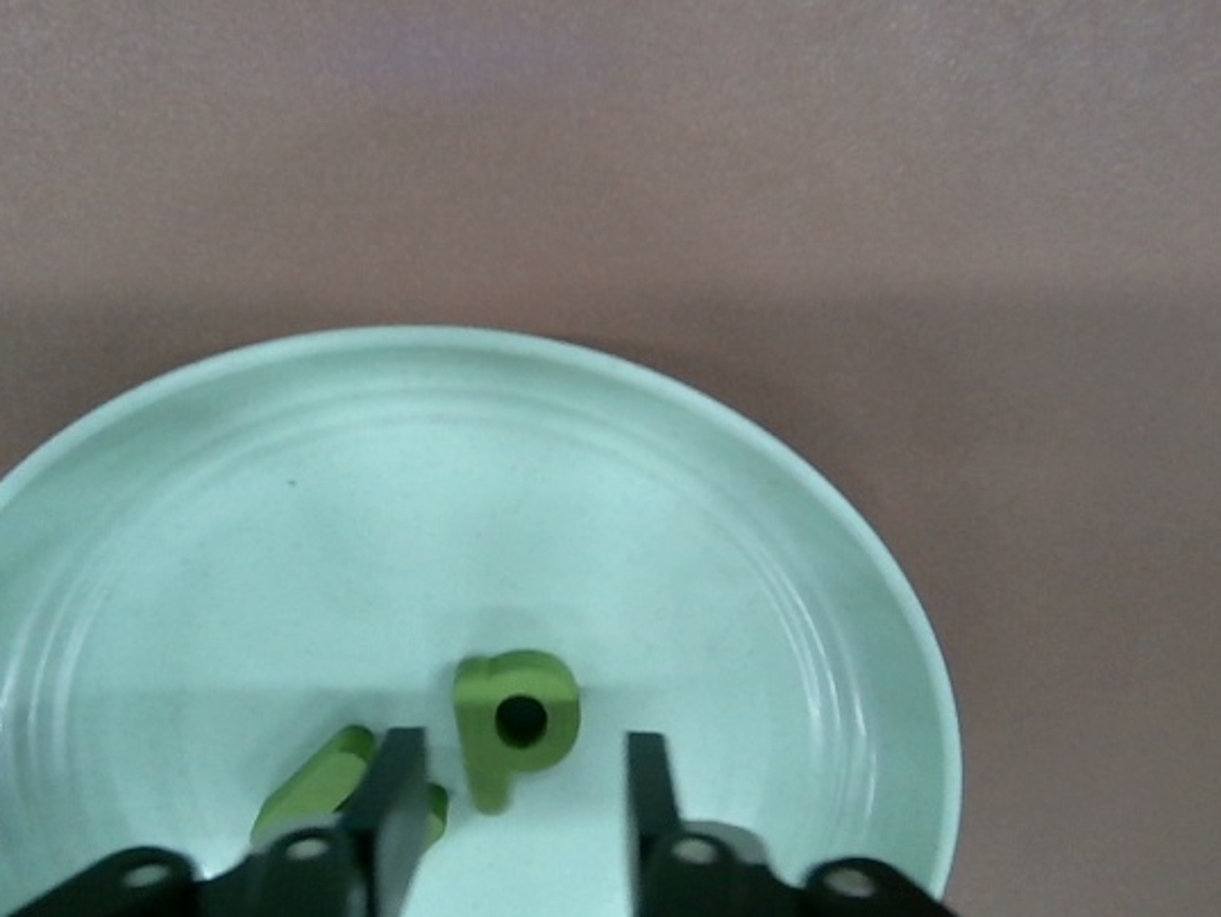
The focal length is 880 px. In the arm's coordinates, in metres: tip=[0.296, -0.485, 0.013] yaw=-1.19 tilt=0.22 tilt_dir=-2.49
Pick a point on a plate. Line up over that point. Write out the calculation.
Plate: pixel (119, 577)
Where the gripper would land: (523, 775)
Gap right in the image ≈ -0.073 m
Gap up in the image ≈ 0.043 m
Image right, in the arm's axes = (cos(yaw), sin(yaw)) = (cos(-1.19), sin(-1.19)) = (0.372, -0.928)
Image up, in the arm's axes = (-sin(yaw), cos(yaw)) = (0.928, 0.372)
Move = gap right × image right + gap up × image up = -0.073 × (0.372, -0.928) + 0.043 × (0.928, 0.372) = (0.013, 0.084) m
Goal = tip + move = (0.296, -0.485) + (0.013, 0.084) = (0.309, -0.401) m
Distance to move = √(0.013² + 0.084²) = 0.085 m
Lined up already (within 0.02 m)? 0.085 ≥ 0.02, so no
